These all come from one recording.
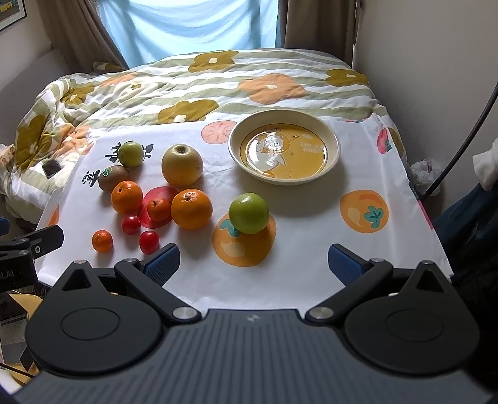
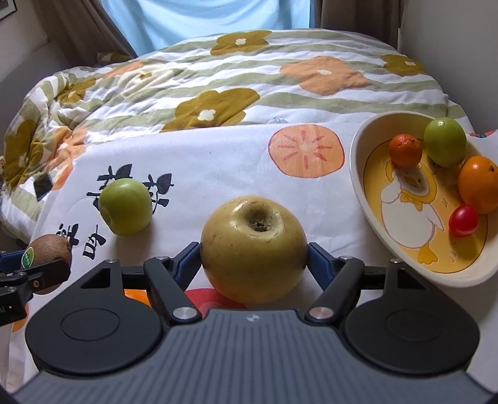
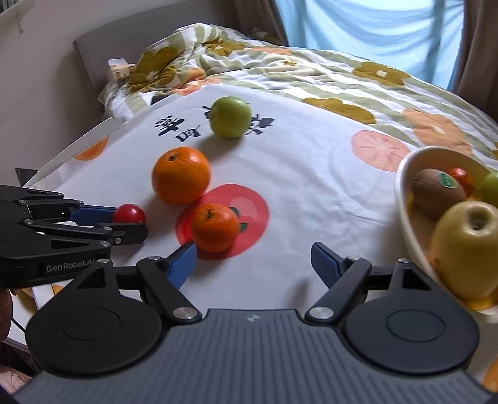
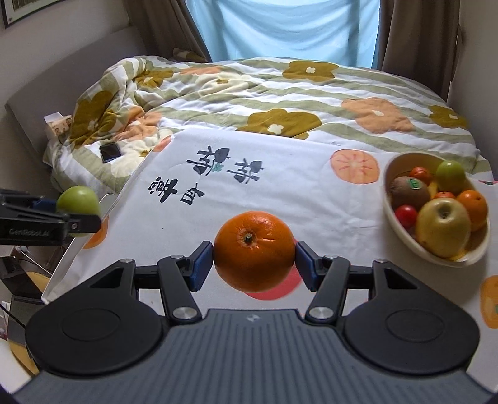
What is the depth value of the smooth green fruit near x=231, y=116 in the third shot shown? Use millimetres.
255 mm
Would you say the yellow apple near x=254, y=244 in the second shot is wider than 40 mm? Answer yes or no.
yes
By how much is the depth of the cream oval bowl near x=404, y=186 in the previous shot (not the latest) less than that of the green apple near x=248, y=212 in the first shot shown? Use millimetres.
127 mm
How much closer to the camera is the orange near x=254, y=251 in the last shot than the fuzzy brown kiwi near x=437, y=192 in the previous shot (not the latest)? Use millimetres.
28 mm
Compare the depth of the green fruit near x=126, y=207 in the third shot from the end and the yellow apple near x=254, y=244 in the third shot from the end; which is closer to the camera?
the yellow apple
